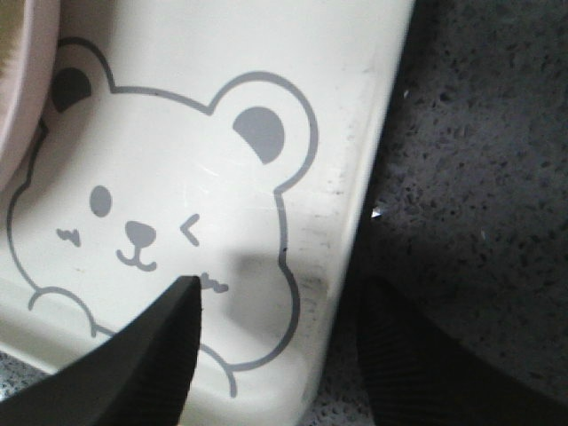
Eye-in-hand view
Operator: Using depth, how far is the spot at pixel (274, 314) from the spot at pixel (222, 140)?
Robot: About 2 inches
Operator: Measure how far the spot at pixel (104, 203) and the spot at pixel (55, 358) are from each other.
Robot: About 2 inches
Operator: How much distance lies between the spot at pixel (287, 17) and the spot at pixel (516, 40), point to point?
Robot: About 2 inches
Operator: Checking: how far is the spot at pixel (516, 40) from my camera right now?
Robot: About 4 inches
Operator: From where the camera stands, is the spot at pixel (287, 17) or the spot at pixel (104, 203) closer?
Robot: The spot at pixel (287, 17)
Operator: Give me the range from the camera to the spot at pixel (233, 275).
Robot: About 5 inches
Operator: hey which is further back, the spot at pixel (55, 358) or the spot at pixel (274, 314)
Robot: The spot at pixel (55, 358)
